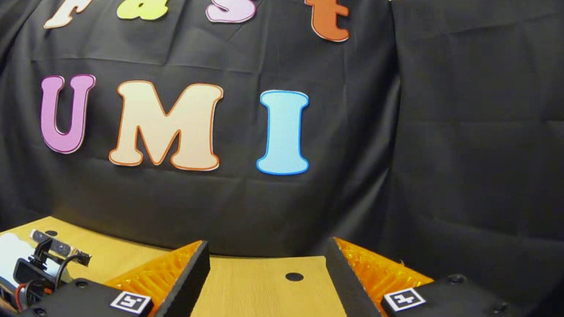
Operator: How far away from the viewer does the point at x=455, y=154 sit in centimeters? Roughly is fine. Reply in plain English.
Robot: The distance from the camera to the point at x=455, y=154 comes out to 60 cm.
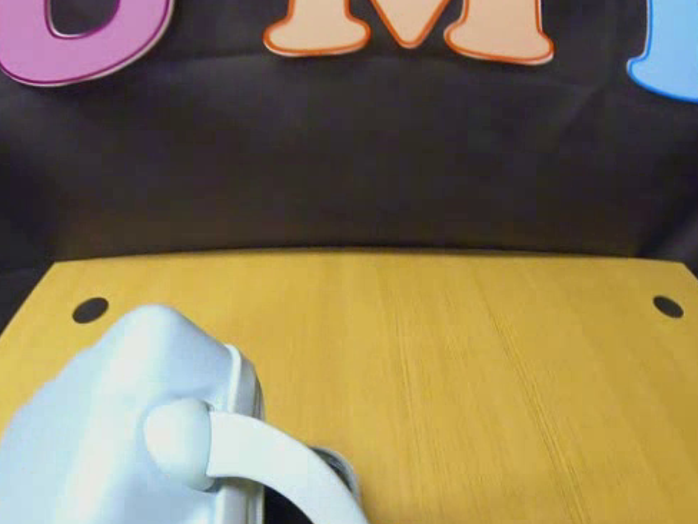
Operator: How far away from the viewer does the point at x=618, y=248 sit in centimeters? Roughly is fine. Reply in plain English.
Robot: The distance from the camera to the point at x=618, y=248 comes out to 59 cm.
